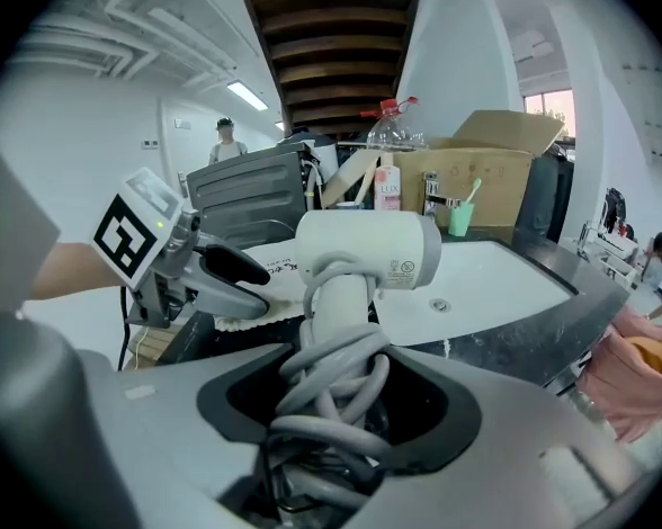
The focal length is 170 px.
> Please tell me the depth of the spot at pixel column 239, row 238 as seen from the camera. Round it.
About 67 centimetres.
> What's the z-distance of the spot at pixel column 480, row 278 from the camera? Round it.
About 26 centimetres.
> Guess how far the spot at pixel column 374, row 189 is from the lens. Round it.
About 40 centimetres.
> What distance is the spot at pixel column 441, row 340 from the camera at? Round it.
About 16 centimetres.
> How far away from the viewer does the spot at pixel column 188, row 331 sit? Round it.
About 19 centimetres.
